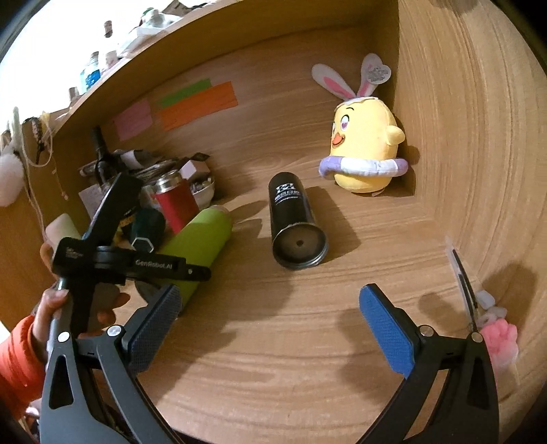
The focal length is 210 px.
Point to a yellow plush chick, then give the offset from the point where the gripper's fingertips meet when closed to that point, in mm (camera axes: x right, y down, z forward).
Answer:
(366, 154), offset (151, -149, 162)

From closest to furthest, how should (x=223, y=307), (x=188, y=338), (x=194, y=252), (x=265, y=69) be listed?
1. (x=188, y=338)
2. (x=223, y=307)
3. (x=194, y=252)
4. (x=265, y=69)

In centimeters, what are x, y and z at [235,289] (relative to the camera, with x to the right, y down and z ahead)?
(-4.1, 7.7, 24.6)

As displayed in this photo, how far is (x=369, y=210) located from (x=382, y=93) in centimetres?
25.7

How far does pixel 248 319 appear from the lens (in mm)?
204

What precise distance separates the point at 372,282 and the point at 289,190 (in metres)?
0.170

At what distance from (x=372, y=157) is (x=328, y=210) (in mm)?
119

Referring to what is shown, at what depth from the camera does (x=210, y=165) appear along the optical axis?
0.517m

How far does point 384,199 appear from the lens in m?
0.336

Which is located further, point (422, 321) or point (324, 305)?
point (324, 305)

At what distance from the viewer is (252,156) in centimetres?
49.4

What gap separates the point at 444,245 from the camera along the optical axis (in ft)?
0.668

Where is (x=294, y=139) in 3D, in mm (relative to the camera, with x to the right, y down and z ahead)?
(58, -201, 459)

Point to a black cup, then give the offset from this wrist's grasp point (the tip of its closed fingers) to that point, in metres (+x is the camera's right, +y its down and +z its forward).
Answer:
[294,222], offset (0.026, -0.041, 0.097)

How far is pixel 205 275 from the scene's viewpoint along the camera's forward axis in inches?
9.42

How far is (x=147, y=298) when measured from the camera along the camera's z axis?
0.683 ft

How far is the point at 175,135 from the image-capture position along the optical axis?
1.585 ft

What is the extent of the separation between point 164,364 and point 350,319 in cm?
19.4

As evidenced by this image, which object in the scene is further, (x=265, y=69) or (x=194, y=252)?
(x=265, y=69)
